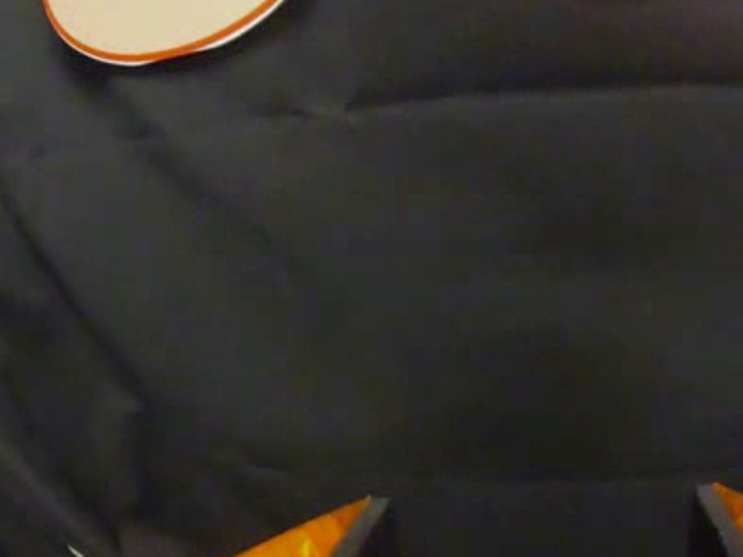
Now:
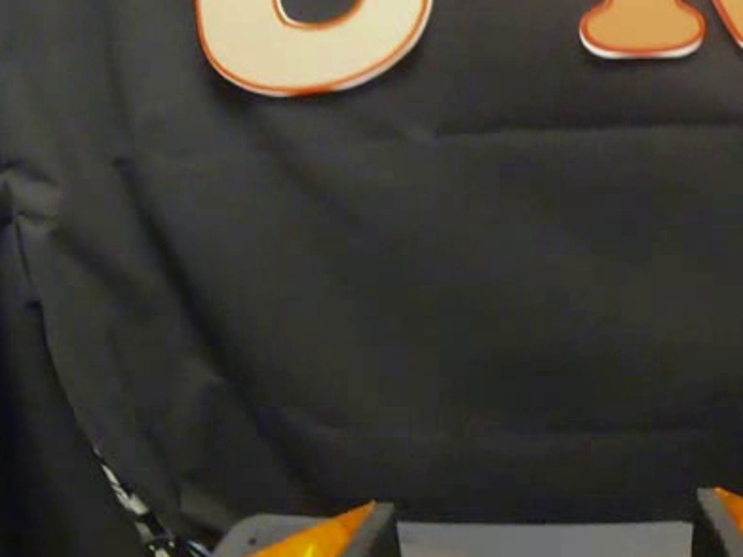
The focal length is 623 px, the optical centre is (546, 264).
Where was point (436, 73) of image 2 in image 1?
[344, 17]
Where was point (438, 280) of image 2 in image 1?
[372, 308]
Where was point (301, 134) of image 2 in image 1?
[171, 114]
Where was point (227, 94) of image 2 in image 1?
[79, 68]
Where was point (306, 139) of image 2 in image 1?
[179, 121]
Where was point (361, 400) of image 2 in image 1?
[298, 447]
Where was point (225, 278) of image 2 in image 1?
[113, 304]
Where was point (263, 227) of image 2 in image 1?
[143, 240]
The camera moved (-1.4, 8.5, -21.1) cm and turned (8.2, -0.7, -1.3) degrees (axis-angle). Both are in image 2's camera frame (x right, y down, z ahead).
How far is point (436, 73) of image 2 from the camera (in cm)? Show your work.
Match in image 1: (344, 17)
Lens distortion: too large to triangulate
Depth by eye: about 61.4 cm
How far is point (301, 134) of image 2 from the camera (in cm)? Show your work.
Match in image 1: (171, 114)
Lens distortion: too large to triangulate
Depth by eye: about 63.8 cm
